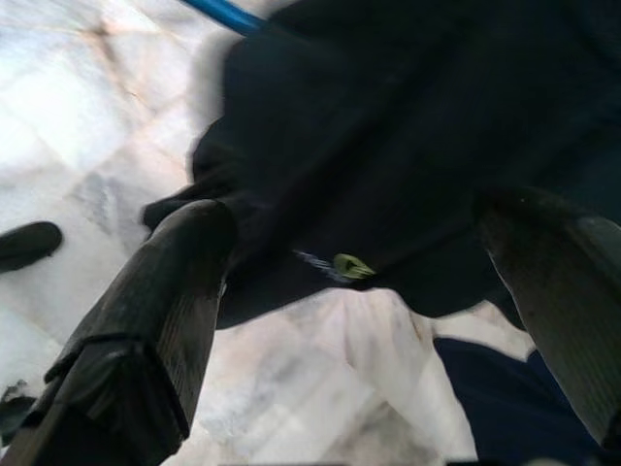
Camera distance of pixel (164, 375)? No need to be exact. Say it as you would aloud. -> Six centimetres
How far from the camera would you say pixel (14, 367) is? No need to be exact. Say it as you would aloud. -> Sixty-three centimetres
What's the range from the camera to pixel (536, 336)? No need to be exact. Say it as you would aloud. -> Eight centimetres
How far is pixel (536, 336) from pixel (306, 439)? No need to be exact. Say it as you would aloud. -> Eighty-six centimetres
